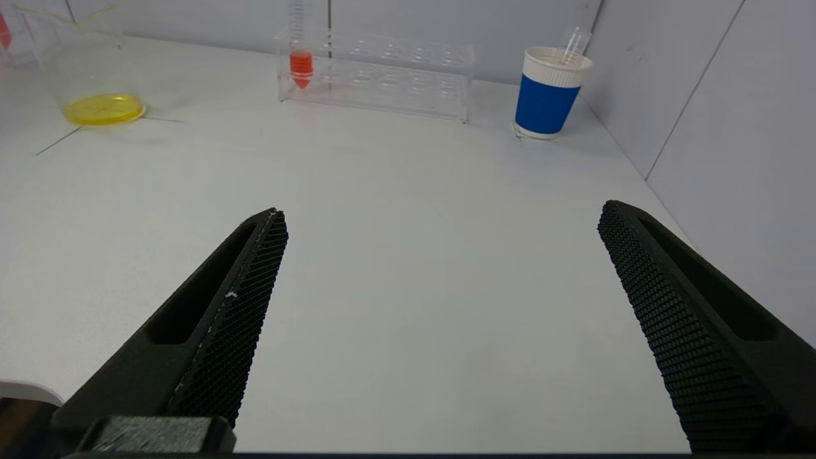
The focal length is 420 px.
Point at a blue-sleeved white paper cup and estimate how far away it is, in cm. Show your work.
Location: (551, 80)
Endpoints: (545, 138), (557, 64)
Size in pixels = √((557 - 545)² + (138 - 64)²) = 75 px
True size ≈ 8.7 cm
Depth = focal length × true size / size in pixels = 420 × 8.7 / 75 = 48.7 cm
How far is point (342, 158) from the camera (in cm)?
41.9
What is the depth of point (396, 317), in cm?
26.9
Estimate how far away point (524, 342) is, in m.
0.265
